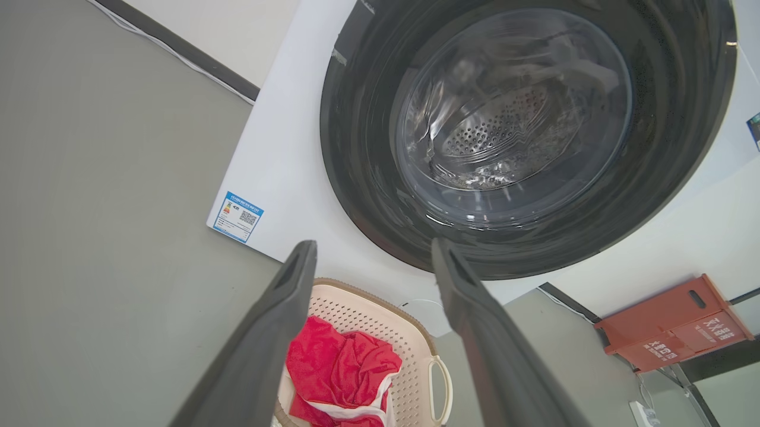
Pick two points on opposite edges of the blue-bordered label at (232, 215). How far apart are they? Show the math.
Real span: about 7.2 cm
Opposite edges: (220, 209), (255, 226)
Apparent span = sqrt((255 - 220)^2 + (226 - 209)^2) = 39 px
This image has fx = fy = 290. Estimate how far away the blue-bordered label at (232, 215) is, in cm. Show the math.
Depth = focal length * real span / apparent span = 290 * 7.2 / 39 = 53.5 cm
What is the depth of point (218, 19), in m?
0.89
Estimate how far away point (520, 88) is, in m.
0.38
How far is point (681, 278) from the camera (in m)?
1.15
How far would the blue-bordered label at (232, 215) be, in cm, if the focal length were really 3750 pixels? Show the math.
Depth = focal length * real span / apparent span = 3750 * 7.2 / 39 = 692.3 cm
